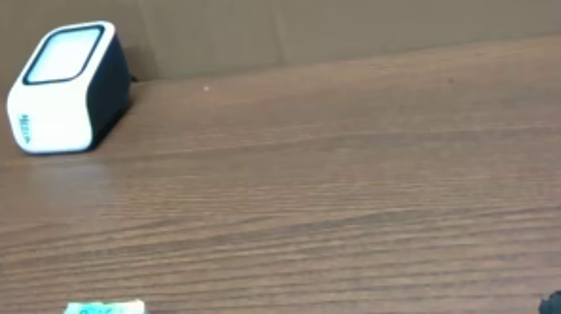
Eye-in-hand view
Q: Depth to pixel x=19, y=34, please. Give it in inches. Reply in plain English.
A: 28 inches.
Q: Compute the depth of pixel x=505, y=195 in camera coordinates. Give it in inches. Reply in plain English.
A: Roughly 16 inches from the viewpoint.
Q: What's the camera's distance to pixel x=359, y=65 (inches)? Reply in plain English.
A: Approximately 24 inches.
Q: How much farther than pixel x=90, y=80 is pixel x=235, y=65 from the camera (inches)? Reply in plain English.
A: Pixel x=235, y=65 is 4 inches farther back.
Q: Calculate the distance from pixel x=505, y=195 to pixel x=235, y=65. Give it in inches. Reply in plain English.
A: roughly 14 inches
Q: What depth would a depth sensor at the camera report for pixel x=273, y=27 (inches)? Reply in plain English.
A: It's about 25 inches away.
